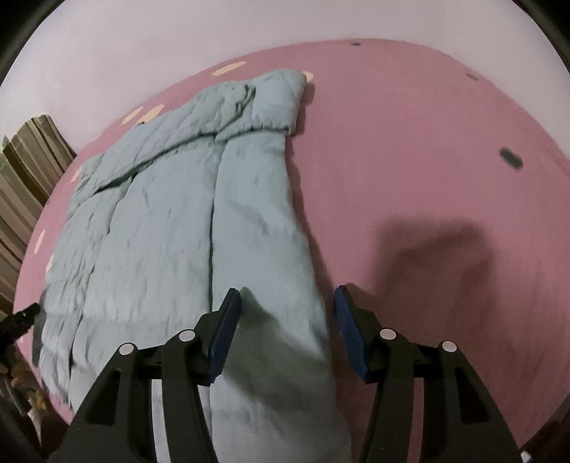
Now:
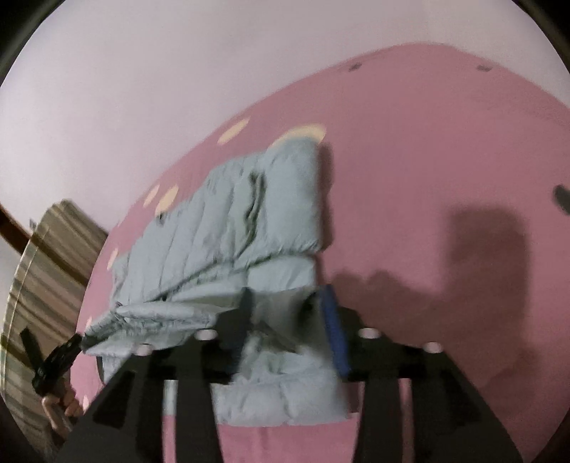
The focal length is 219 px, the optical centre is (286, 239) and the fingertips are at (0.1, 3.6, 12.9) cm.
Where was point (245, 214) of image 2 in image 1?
[236, 103]
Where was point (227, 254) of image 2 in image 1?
[212, 129]
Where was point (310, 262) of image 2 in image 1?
[282, 137]
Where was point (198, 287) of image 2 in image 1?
[176, 156]
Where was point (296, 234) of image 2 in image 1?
[275, 117]
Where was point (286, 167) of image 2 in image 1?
[276, 83]
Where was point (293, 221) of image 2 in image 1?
[275, 109]
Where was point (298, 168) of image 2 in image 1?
[286, 85]
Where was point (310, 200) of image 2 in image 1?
[292, 101]
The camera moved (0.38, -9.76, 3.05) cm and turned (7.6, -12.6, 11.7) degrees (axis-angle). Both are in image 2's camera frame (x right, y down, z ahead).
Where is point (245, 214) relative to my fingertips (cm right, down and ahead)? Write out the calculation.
In image 1: (236, 103)
Lens distortion: too large to triangulate
Depth ≈ 23.4 cm
Right of the camera = (x − centre x) × depth / focal length = (245 − 286) × 23.4 / 219 = -4.4 cm
Down from the camera = (y − centre y) × depth / focal length = (214 − 239) × 23.4 / 219 = -2.7 cm
Offset = (right, down, depth) − fingertips = (-4.4, -2.7, 23.4) − (0.1, 3.6, 12.9) = (-4.5, -6.3, 10.5) cm
Would the fingertips close on that exact spot? no
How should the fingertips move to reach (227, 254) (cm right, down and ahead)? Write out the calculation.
In image 1: (212, 129)
Lens distortion: too large to triangulate
Depth ≈ 22.2 cm
Right of the camera ≈ -6.2 cm
Down from the camera ≈ 1.6 cm
Offset = (right, down, depth) − fingertips = (-6.2, 1.6, 22.2) − (0.1, 3.6, 12.9) = (-6.3, -2.0, 9.3) cm
Would the fingertips close on that exact spot? no
